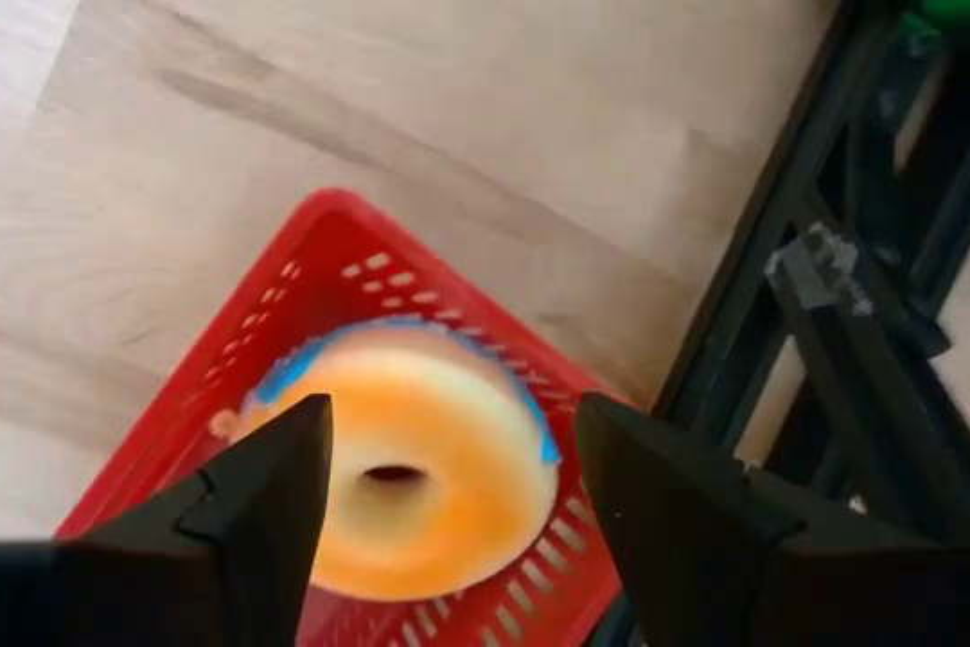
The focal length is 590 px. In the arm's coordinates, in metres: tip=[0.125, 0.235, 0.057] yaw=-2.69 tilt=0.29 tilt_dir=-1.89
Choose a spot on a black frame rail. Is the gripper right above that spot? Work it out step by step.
Black frame rail: pixel (841, 306)
Going straight down, the gripper lands at: (432, 386)
Error right in the picture ~ 0.115 m
Error up in the picture ~ 0.017 m
Picture right, in the arm's axes = (cos(yaw), sin(yaw)) = (cos(-2.69), sin(-2.69)) = (-0.900, -0.436)
Picture up, in the arm's axes = (-sin(yaw), cos(yaw)) = (0.436, -0.900)
Move = error right * picture right + error up * picture up = 0.115 * (-0.900, -0.436) + 0.017 * (0.436, -0.900) = (-0.096, -0.065) m
Target = tip + move = (0.125, 0.235) + (-0.096, -0.065) = (0.029, 0.170) m
Length of the move = sqrt((-0.096)**2 + (-0.065)**2) = 0.116 m
Lined up (within 0.02 m)? 0.116 >= 0.02, so no
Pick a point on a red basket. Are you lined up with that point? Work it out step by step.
Red basket: pixel (248, 362)
Going straight down, the gripper lands at: (432, 386)
Error right in the picture ~ -0.042 m
Error up in the picture ~ -0.002 m
Picture right, in the arm's axes = (cos(yaw), sin(yaw)) = (cos(-2.69), sin(-2.69)) = (-0.900, -0.436)
Picture up, in the arm's axes = (-sin(yaw), cos(yaw)) = (0.436, -0.900)
Move = error right * picture right + error up * picture up = -0.042 * (-0.900, -0.436) + (-0.002) * (0.436, -0.900) = (0.037, 0.020) m
Target = tip + move = (0.125, 0.235) + (0.037, 0.020) = (0.162, 0.255) m
Length of the move = sqrt(0.037**2 + 0.020**2) = 0.042 m
Lined up (within 0.02 m)? 0.042 >= 0.02, so no
